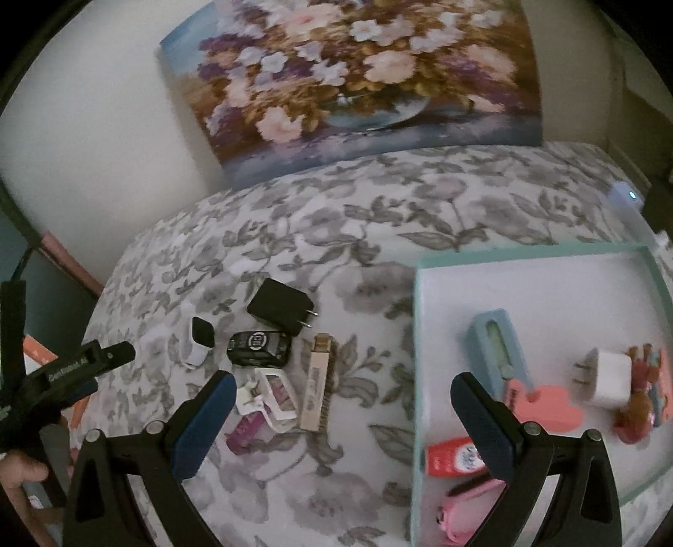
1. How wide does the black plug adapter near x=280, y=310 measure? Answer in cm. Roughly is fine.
4 centimeters
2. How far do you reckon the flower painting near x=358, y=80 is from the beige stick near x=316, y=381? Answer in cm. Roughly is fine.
39 centimeters
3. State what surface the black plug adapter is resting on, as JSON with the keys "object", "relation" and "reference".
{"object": "black plug adapter", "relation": "on", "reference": "floral-patterned cloth"}
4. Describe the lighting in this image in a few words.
Dim and muted indoor light
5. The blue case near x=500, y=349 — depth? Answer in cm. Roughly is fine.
16 centimeters
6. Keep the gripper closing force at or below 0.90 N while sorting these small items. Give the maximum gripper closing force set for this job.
0.90 N
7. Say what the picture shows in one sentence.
Two gripper hands reach over a floral-patterned cloth with small items scattered on it, beside a white tray of more small items and in front of a painting of flowers.
